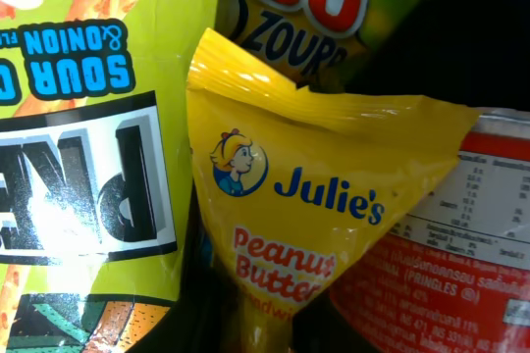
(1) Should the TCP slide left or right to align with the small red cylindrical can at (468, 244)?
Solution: Right
